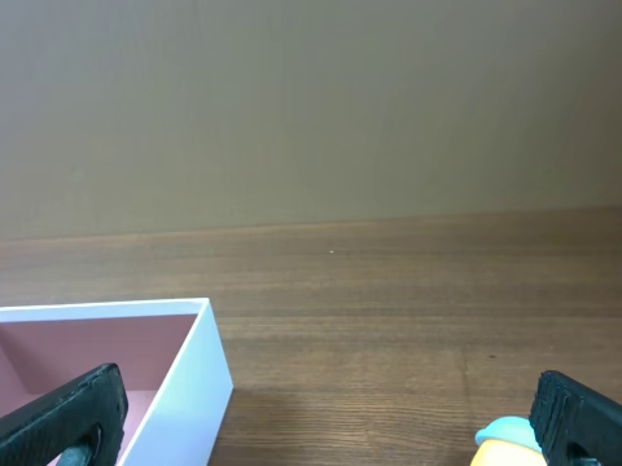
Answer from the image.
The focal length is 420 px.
Looking at the surface at x=29, y=233 and the surface at x=467, y=111, the one further back is the surface at x=29, y=233.
Looking through the camera, the surface at x=320, y=256 is about 21.4 in away.
In the comparison between the surface at x=594, y=34 and the surface at x=56, y=166, the closer to the camera is the surface at x=594, y=34.
Of the surface at x=375, y=357 and the surface at x=528, y=99, the one with the larger depth is the surface at x=528, y=99.
